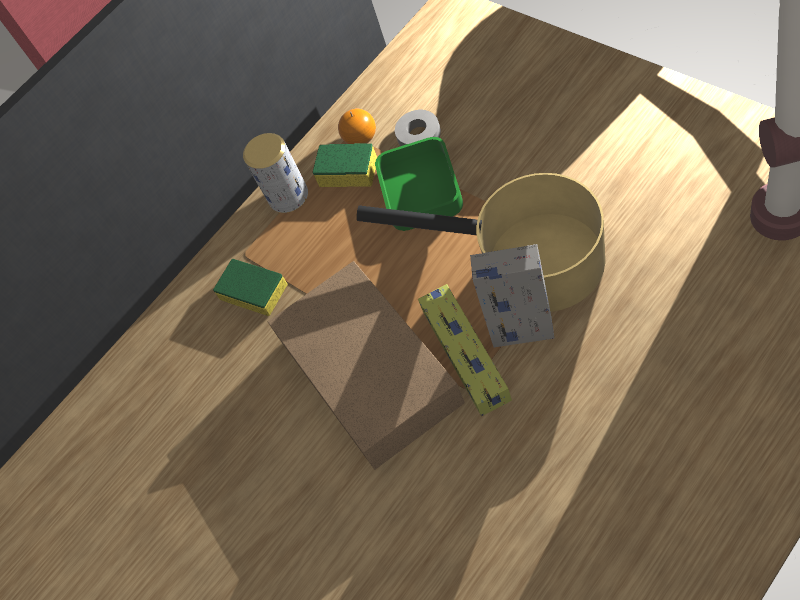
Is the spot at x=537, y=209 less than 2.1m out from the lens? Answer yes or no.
Yes
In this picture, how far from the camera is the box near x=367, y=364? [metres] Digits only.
1.33
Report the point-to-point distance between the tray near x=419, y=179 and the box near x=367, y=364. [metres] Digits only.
0.35
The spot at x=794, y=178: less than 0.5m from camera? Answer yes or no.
No
